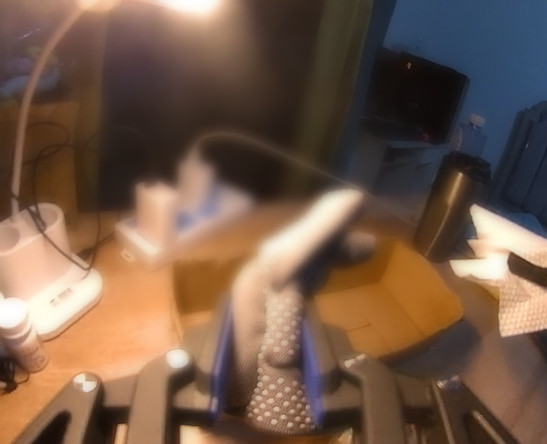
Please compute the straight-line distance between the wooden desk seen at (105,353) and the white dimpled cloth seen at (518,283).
Around 33.3 cm.
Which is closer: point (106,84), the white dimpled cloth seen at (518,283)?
Going with the white dimpled cloth seen at (518,283).
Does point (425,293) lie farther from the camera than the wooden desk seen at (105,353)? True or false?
True
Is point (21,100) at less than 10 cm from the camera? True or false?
False
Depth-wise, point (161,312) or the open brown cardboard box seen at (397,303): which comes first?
Point (161,312) is closest.
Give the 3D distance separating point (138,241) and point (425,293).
The distance is about 32.1 cm.
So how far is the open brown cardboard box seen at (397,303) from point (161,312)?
Estimated: 26.8 cm.
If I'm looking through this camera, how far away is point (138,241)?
It's about 30.9 cm away.
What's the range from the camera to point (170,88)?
61.6 cm, roughly.
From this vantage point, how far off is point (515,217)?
142.6 cm.
